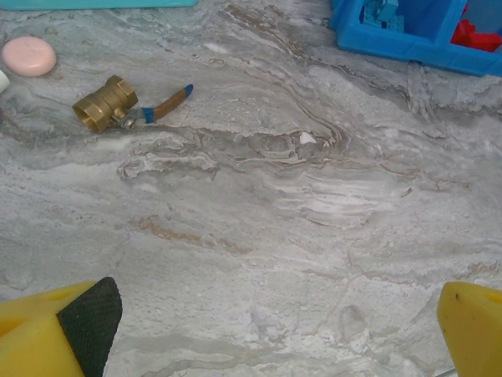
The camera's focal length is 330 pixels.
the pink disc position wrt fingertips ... 0.269m to the left / 0.039m up / 0.304m forward
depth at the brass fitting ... 0.333m
